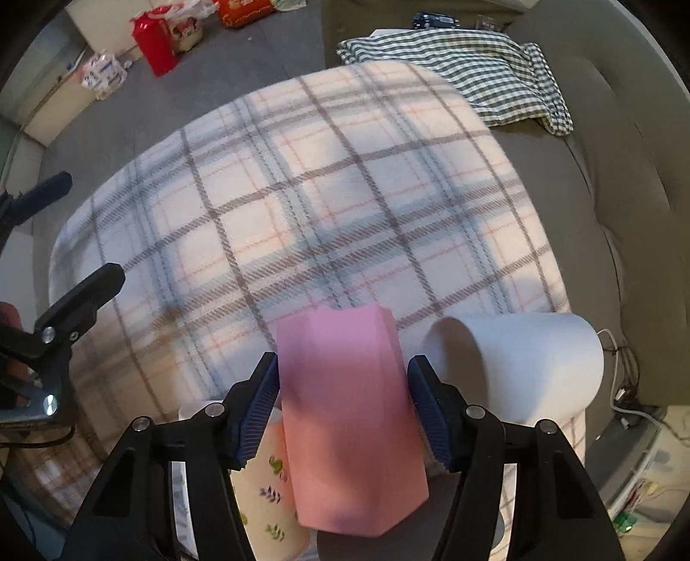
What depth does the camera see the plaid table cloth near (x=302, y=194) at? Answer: 5.7 inches
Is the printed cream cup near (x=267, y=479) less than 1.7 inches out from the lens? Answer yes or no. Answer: no
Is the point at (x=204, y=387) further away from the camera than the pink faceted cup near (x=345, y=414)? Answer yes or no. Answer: yes
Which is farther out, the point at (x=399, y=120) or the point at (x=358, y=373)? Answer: the point at (x=399, y=120)
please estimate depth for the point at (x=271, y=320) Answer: 5.5 inches
